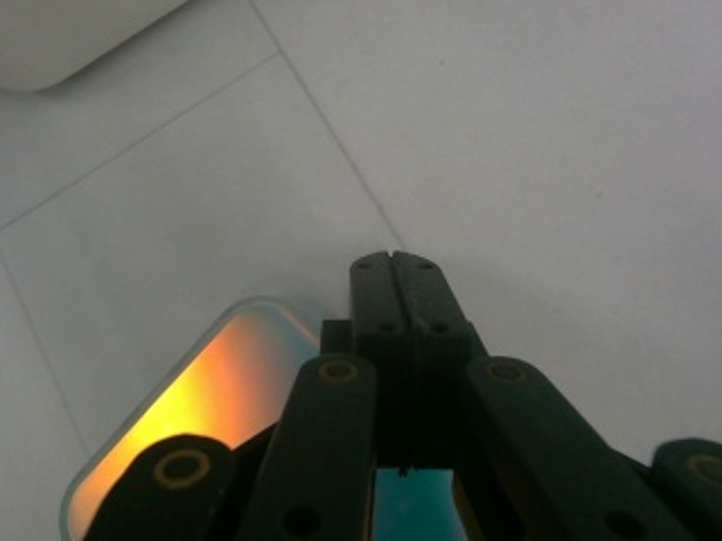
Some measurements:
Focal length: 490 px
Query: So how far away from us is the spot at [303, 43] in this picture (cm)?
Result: approx. 12.5 cm
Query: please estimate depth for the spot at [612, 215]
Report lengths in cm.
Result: approx. 11.2 cm
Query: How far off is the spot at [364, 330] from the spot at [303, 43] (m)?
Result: approx. 0.085 m
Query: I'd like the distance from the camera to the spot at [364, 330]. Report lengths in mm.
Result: approx. 75 mm
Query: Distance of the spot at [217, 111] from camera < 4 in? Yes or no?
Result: no
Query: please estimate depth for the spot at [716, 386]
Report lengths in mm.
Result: approx. 105 mm
